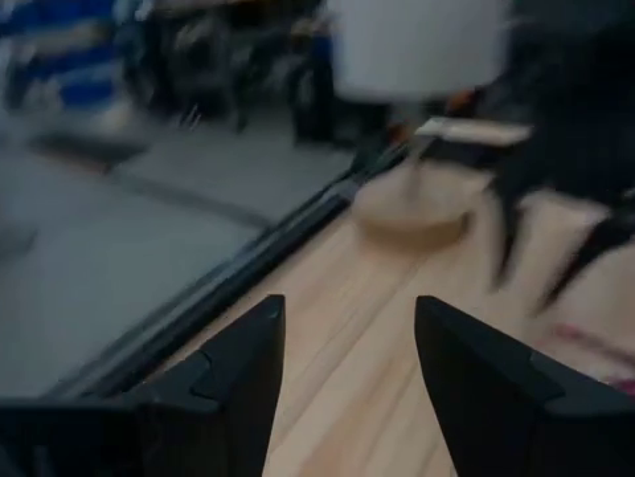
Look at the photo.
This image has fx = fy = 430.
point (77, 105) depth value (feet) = 14
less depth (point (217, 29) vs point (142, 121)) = point (217, 29)
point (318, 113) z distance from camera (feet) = 10
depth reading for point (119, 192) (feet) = 9
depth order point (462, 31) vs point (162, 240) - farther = point (162, 240)
